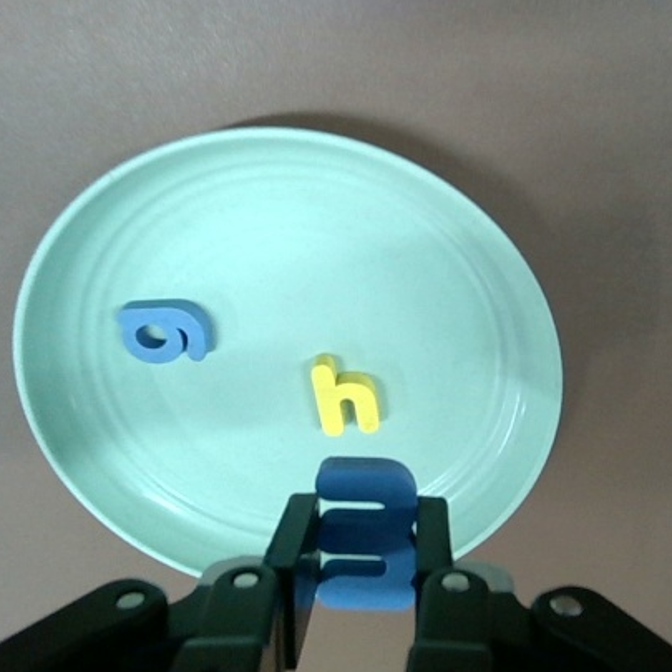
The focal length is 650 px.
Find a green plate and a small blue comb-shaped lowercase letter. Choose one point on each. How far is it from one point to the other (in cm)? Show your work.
Green plate: pixel (314, 243), depth ≈ 23.3 cm
Small blue comb-shaped lowercase letter: pixel (160, 327), depth ≈ 24.1 cm
Gap in the image plane ≈ 6.7 cm
Depth gap = 24.1 - 23.3 = 0.8 cm
Distance = √(gap in the image plane² + depth gap²) = √(6.7² + 0.8²) = 6.7 cm
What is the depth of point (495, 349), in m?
0.247
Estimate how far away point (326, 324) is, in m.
0.248
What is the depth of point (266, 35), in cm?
20.9
